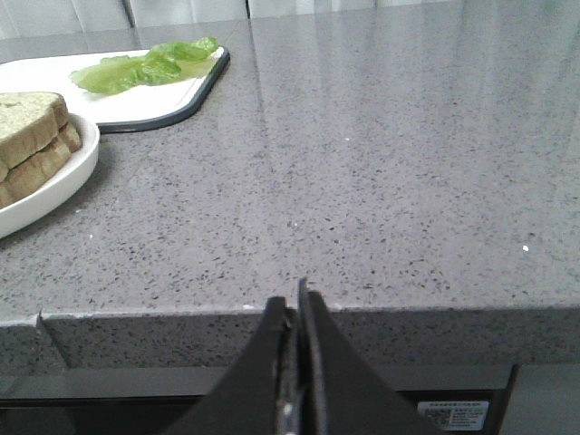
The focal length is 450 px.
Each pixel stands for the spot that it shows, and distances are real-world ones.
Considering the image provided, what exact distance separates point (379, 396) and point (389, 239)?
16.1 cm

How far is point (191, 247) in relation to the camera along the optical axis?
9.24 inches

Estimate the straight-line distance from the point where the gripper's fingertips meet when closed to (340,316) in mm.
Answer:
79

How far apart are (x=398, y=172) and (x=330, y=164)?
0.045 meters

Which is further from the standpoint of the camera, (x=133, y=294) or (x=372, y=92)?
(x=372, y=92)

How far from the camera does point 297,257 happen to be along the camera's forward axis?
220 millimetres

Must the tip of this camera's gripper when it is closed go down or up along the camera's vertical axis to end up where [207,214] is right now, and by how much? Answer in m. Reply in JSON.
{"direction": "up", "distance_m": 0.028}

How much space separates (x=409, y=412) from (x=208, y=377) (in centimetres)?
16.8

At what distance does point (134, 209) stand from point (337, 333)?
209 mm

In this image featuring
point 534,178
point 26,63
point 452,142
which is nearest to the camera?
point 534,178

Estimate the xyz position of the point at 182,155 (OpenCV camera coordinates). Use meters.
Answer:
(-0.077, -0.038, 0.327)

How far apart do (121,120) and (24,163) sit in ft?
0.347

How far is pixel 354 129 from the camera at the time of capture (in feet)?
1.113

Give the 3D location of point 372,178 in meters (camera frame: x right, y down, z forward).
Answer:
(0.053, -0.018, 0.277)

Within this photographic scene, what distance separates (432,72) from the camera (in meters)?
0.428

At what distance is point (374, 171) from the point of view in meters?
0.283

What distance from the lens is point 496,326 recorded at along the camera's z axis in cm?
19.0

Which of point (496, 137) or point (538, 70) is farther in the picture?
point (538, 70)

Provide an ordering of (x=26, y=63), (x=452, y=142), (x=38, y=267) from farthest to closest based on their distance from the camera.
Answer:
1. (x=26, y=63)
2. (x=452, y=142)
3. (x=38, y=267)

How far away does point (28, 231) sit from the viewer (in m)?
0.260

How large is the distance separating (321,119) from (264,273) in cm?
18.3

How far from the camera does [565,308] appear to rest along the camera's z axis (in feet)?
0.600

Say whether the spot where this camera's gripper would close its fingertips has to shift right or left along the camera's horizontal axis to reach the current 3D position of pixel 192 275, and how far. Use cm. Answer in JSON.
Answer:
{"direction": "left", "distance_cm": 4.9}

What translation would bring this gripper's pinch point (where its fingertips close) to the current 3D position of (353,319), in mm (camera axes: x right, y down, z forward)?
(26, 16, 75)

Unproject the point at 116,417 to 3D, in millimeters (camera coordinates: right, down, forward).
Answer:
(-90, 111, 238)

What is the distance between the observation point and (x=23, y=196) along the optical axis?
0.273m

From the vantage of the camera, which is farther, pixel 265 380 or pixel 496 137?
pixel 496 137
